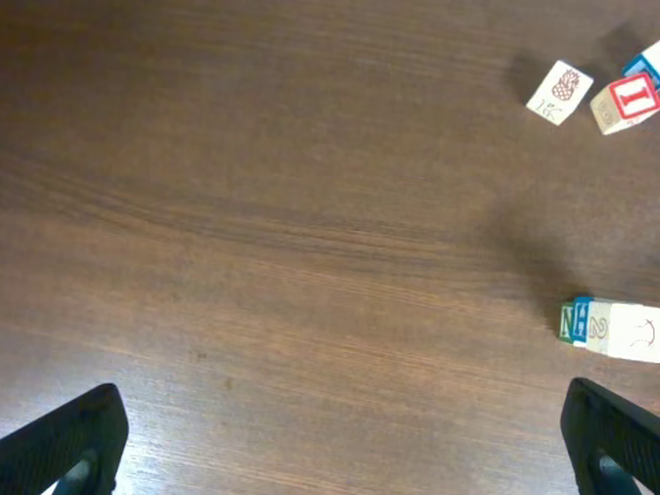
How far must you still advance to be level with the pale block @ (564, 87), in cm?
Roughly 27.7 centimetres ahead of the tips.
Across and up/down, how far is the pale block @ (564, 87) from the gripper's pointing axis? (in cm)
It's 16.0 centimetres right and 3.5 centimetres up.
